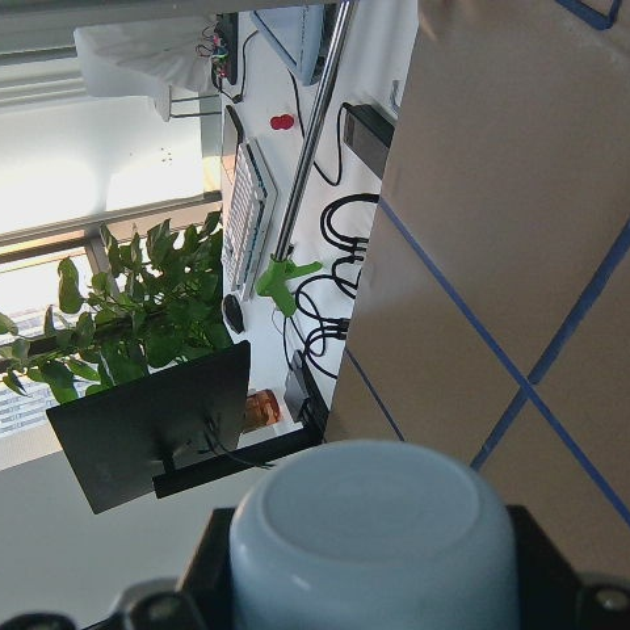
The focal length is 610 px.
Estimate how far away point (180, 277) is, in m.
2.936
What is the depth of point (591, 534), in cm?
45.4
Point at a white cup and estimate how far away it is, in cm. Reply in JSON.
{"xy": [364, 534], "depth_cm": 11.2}
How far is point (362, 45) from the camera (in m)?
0.687
